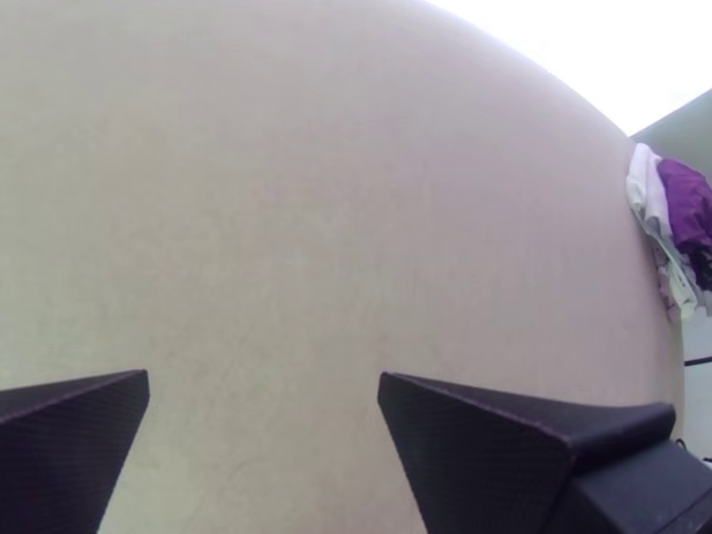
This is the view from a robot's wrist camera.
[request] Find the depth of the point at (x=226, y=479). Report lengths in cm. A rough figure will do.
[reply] 19 centimetres
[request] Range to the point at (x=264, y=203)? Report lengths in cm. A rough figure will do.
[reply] 24 centimetres
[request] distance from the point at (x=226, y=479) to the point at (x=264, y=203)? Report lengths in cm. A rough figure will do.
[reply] 17 centimetres
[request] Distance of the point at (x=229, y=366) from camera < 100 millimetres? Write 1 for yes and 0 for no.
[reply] 0
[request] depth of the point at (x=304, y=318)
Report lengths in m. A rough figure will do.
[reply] 0.23 metres
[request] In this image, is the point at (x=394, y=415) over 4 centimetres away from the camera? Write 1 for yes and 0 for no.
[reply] 1
